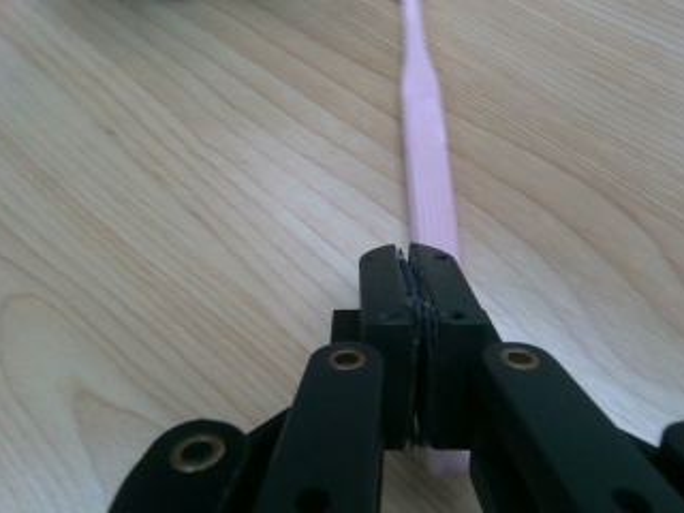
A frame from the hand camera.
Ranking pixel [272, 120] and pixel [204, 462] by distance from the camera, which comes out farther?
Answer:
Pixel [272, 120]
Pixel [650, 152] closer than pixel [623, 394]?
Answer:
No
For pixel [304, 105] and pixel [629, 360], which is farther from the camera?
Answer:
Pixel [304, 105]
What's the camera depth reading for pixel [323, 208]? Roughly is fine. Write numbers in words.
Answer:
Fourteen centimetres
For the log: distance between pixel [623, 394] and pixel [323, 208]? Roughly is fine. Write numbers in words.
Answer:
Nine centimetres
